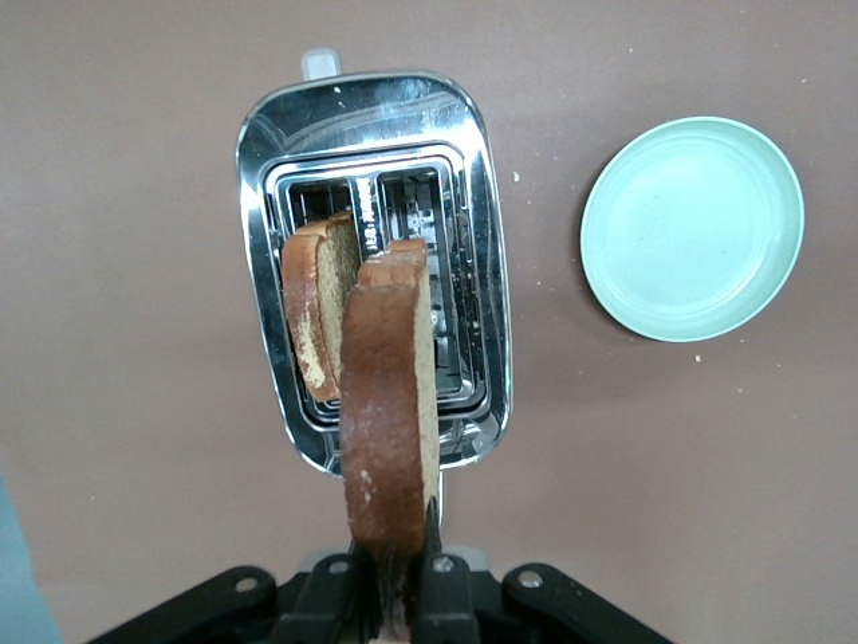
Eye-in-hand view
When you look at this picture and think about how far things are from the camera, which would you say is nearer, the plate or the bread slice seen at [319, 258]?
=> The bread slice
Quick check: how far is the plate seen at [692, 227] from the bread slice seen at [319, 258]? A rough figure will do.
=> ~36 centimeters
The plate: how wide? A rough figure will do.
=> ~20 centimeters
